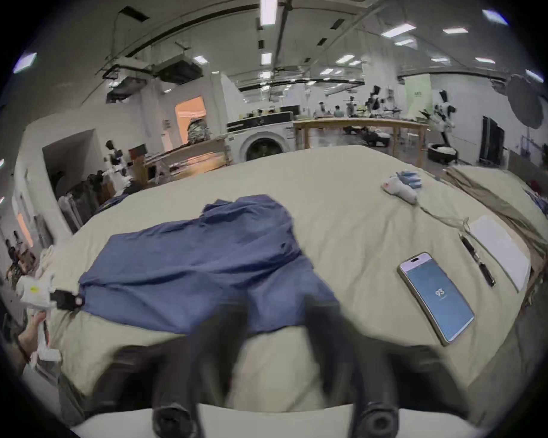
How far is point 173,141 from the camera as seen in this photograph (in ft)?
17.61

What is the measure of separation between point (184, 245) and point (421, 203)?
0.60m

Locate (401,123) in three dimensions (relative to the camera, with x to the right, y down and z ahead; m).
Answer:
(1.350, -1.021, 1.285)

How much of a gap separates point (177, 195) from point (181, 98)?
6621 mm

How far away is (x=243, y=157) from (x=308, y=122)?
26.35 inches

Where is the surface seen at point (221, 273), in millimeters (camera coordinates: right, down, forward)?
(-88, 91, 268)

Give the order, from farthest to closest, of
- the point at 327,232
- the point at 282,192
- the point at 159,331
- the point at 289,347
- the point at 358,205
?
the point at 282,192
the point at 358,205
the point at 327,232
the point at 159,331
the point at 289,347

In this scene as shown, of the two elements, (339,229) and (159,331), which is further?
(339,229)

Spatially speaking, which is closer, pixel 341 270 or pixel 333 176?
pixel 341 270

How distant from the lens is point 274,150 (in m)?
1.47

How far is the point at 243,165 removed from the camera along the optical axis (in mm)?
945

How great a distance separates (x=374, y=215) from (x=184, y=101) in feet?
23.53

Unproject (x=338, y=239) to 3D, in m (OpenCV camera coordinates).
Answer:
(0.122, 0.039, 0.303)

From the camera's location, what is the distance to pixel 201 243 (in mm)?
357

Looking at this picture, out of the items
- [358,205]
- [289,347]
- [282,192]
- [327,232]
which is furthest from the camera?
[282,192]

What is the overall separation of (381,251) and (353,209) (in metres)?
0.14

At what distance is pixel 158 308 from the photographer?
22.6 centimetres

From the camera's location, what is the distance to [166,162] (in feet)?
4.97

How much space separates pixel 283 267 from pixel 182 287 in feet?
0.61

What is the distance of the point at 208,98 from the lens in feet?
15.92

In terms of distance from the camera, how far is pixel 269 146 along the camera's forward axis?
4.762 ft

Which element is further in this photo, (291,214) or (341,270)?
(291,214)

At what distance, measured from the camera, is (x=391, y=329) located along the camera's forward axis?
0.15 meters
